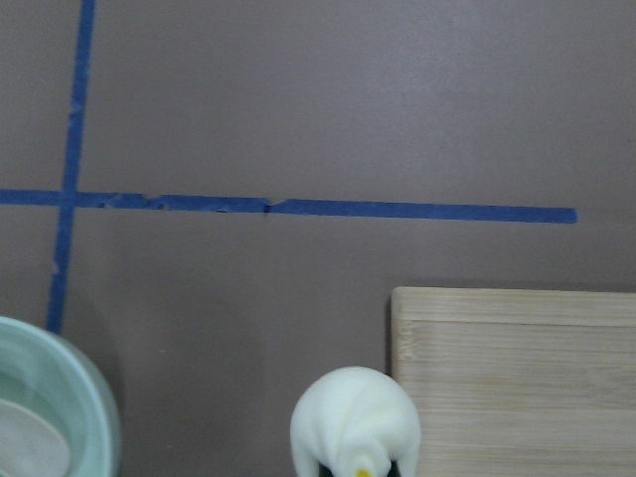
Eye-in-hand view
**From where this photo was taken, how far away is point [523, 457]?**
approx. 10.0in

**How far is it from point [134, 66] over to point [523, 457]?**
approx. 13.3in

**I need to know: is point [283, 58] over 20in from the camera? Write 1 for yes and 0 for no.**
0

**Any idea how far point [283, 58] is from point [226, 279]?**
approx. 6.0in

